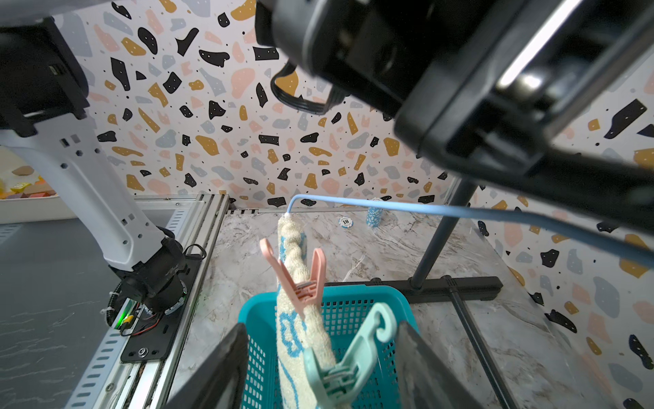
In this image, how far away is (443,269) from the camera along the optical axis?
1.808 ft

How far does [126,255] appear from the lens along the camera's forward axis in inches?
12.71

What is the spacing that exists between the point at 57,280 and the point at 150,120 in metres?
0.368

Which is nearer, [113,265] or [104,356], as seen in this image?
[113,265]

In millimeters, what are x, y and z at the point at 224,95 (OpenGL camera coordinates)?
(-230, 236, -539)

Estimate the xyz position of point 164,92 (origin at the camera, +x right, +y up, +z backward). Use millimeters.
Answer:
(-360, 236, -523)

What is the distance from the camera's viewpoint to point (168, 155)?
61.2 cm

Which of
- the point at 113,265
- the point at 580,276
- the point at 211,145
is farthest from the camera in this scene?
the point at 211,145

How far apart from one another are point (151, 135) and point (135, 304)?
37.6cm

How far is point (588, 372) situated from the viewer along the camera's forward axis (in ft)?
1.343

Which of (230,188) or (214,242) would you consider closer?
(214,242)

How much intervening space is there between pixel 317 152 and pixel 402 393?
23.42 inches

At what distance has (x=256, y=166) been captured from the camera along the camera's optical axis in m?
0.653

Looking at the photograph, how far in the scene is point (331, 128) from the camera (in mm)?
610

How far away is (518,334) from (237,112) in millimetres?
754

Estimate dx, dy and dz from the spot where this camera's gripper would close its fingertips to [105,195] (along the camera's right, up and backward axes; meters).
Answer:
(-0.279, 0.060, -0.199)

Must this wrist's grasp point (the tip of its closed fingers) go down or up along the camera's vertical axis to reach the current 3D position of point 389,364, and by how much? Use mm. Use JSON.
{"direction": "down", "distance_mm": 200}

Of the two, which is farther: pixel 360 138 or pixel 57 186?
pixel 360 138

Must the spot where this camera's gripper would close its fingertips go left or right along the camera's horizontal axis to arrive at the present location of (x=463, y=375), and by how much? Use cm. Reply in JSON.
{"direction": "right", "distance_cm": 24.2}

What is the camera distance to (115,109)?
21.06 inches

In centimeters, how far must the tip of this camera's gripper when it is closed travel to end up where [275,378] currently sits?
35.6

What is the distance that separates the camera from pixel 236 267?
0.518 metres

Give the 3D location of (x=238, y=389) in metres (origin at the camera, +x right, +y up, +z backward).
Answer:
(-0.030, -0.063, -0.084)

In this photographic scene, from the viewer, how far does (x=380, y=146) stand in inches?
25.64

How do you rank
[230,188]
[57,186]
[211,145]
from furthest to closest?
[230,188] → [211,145] → [57,186]

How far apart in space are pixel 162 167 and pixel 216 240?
0.258m

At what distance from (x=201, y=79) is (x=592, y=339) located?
926 mm
